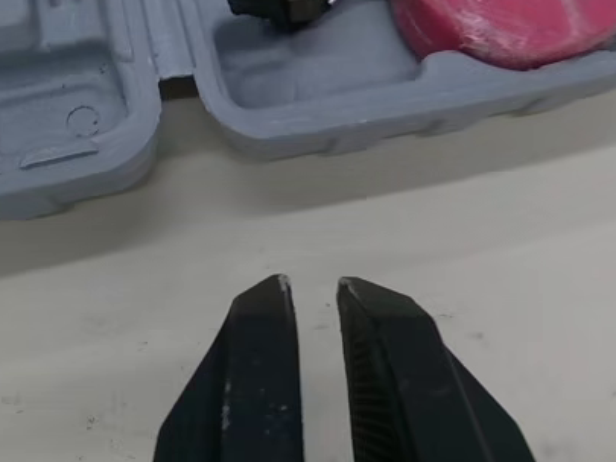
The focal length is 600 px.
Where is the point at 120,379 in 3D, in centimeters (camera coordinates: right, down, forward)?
(-4.0, 3.2, 12.3)

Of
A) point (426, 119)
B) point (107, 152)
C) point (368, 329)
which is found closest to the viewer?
point (368, 329)

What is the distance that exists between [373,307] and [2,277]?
0.089m

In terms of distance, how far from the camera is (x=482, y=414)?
66 millimetres

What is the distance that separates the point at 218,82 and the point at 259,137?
16 millimetres

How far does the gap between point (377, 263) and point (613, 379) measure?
59 mm

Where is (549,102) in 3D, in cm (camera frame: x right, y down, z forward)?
(5.8, -3.1, 14.7)

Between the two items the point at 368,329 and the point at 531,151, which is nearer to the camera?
the point at 368,329

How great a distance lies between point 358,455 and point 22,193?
0.082m

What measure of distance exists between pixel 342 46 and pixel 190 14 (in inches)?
1.46

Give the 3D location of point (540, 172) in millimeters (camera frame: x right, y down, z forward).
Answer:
(56, -14, 147)

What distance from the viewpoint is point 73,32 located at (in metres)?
0.129

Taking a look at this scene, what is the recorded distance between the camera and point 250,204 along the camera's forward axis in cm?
13.6

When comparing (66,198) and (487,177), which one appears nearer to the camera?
(66,198)

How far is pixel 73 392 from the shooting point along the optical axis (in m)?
0.122

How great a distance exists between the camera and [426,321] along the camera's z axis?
77mm

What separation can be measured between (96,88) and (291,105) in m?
0.043

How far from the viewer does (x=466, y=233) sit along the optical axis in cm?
14.1

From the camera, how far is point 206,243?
133mm

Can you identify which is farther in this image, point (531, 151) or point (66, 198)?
point (531, 151)

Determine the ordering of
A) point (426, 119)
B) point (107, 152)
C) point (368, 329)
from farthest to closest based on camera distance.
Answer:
point (426, 119), point (107, 152), point (368, 329)

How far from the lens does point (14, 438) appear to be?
4.64 inches

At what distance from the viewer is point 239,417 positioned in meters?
0.062
